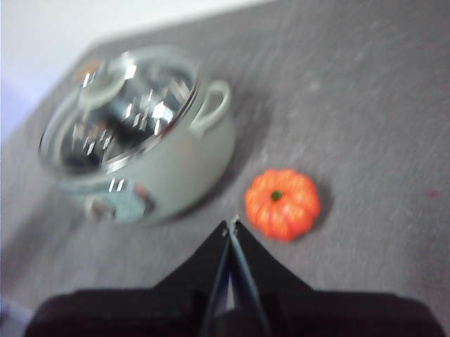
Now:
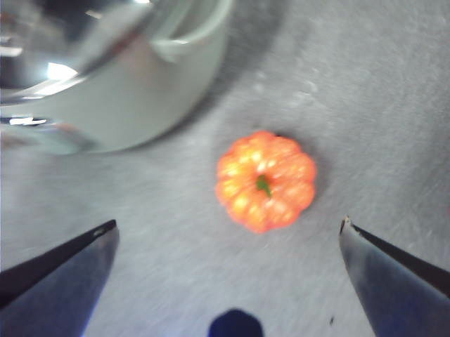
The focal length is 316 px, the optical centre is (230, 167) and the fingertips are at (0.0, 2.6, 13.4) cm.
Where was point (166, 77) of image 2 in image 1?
[198, 149]
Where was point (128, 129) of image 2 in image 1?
[178, 189]
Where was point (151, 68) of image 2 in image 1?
[189, 143]
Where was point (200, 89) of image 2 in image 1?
[223, 163]
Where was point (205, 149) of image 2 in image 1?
[235, 204]
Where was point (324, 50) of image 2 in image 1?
[302, 127]
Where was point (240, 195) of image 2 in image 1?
[263, 208]
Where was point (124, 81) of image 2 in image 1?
[173, 150]
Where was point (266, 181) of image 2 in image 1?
[279, 194]
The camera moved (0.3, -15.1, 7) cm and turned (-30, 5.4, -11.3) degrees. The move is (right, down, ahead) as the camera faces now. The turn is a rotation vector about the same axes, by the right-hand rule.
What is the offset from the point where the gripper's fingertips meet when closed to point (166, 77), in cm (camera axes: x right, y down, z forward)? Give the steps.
Match in image 1: (198, 149)
Lens distortion: small
Without the rotation = (198, 149) rotated by (30, -5.4, 11.3) degrees = (182, -52)
Shift in y = -52 - 77 = -129 px
Pixels from centre = -52 - 167 = -219 px
Depth = (focal length * move down - pixels from centre * move ahead) / shift = (316 * (-15.1) - (-219) * 7) / (-129) = (-4771.6 - (-1533)) / (-129) = -3238.6 / (-129) = 25.1 cm
Right of the camera = (x - centre x) * depth / focal length = (166 - 230) * 25.1 / 316 = -5.1 cm
Down from the camera = (y - centre y) * depth / focal length = (77 - 167) * 25.1 / 316 = -7.1 cm
From the fingertips = (right, down, depth) - fingertips = (-5.1, -7.1, 25.1) - (0.0, 2.6, 13.4) = (-5.1, -9.7, 11.7) cm
Between the fingers? no
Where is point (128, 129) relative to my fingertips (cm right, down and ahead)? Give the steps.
Match in image 1: (178, 189)
Lens distortion: small
Without the rotation = (178, 189) rotated by (30, -5.4, 11.3) degrees = (152, -4)
Shift in y = -4 - 129 = -133 px
Pixels from centre = -4 - 167 = -171 px
Depth = (focal length * move down - pixels from centre * move ahead) / shift = (316 * (-15.1) - (-171) * 7) / (-133) = (-4771.6 - (-1197)) / (-133) = -3574.6 / (-133) = 26.9 cm
Right of the camera = (x - centre x) * depth / focal length = (128 - 230) * 26.9 / 316 = -8.7 cm
Down from the camera = (y - centre y) * depth / focal length = (129 - 167) * 26.9 / 316 = -3.2 cm
From the fingertips = (right, down, depth) - fingertips = (-8.7, -3.2, 26.9) - (0.0, 2.6, 13.4) = (-8.7, -5.8, 13.5) cm
Between the fingers? no
